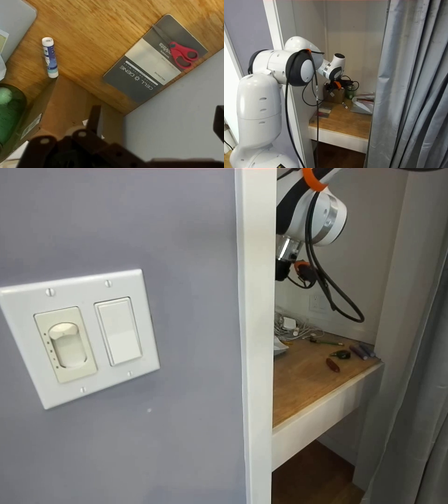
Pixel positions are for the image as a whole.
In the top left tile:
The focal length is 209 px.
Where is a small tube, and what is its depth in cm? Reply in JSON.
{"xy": [50, 57], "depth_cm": 44.2}
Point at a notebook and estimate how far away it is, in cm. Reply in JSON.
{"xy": [132, 79], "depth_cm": 50.2}
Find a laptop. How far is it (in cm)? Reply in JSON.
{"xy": [18, 7], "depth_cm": 38.5}
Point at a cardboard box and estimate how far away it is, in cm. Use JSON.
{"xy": [69, 108], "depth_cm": 44.5}
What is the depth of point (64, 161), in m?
0.113
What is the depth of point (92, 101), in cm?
52.2
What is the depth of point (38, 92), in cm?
54.6
